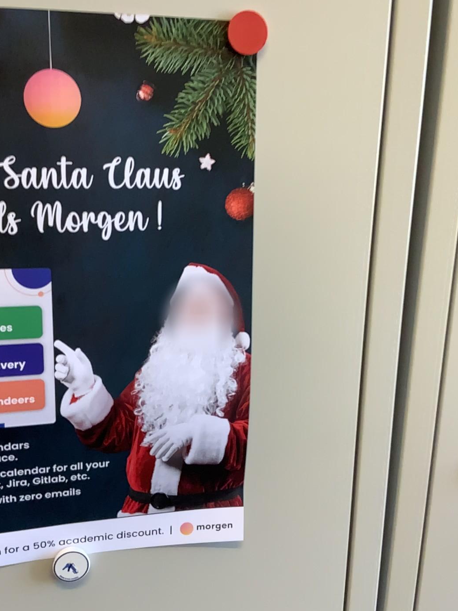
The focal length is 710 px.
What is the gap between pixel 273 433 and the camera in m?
0.61

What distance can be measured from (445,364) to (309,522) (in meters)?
0.19

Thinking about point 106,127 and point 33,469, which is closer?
point 106,127

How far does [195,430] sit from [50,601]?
0.19 m

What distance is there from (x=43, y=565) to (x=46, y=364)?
181 mm

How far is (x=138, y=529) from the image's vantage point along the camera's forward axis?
1.95ft

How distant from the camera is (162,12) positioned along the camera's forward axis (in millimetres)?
484

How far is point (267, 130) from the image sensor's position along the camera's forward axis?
1.75 feet

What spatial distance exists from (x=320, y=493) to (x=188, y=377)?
175 millimetres

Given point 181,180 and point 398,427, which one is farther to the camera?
point 398,427

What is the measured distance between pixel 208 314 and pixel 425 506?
296 mm

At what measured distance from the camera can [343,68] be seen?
53 centimetres

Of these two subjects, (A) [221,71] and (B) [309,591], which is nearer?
(A) [221,71]

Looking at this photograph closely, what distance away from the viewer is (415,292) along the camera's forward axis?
61cm

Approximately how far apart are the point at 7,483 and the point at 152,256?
0.21 meters

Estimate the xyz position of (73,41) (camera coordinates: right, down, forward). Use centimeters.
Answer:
(-11, -18, 47)

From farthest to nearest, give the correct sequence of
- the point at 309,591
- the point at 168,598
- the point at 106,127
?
the point at 309,591 > the point at 168,598 > the point at 106,127

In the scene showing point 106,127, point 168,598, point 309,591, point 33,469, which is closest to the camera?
point 106,127

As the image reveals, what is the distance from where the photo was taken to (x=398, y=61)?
54cm

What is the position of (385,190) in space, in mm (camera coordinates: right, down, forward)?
(126, -93, 571)

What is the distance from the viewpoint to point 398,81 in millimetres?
545

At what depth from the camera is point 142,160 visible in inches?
19.9

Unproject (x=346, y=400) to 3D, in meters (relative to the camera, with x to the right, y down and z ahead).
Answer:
(0.10, 0.08, 0.61)
